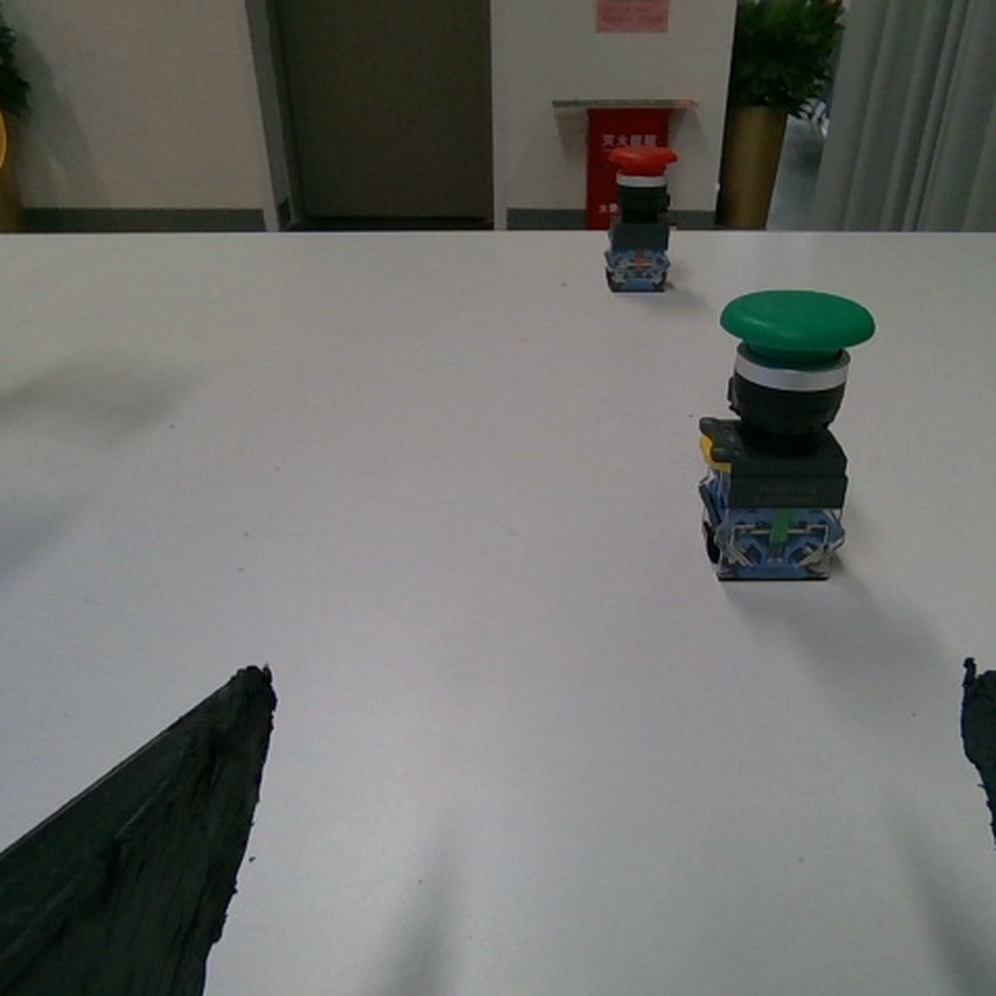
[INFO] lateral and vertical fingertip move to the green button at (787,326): Right: 5.4 centimeters; up: 0.6 centimeters.
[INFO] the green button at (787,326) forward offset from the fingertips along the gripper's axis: 12.3 centimeters.
